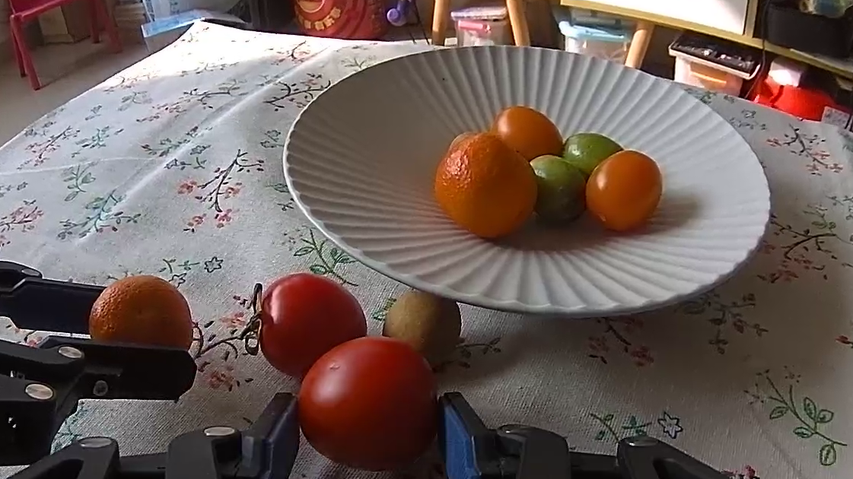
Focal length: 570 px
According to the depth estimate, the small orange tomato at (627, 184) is 201 millimetres from the camera.
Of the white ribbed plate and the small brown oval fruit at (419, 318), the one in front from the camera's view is the small brown oval fruit.
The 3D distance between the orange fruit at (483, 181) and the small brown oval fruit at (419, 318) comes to 63 millimetres.
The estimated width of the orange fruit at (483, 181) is 40 millimetres.
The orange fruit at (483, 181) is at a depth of 210 millimetres.
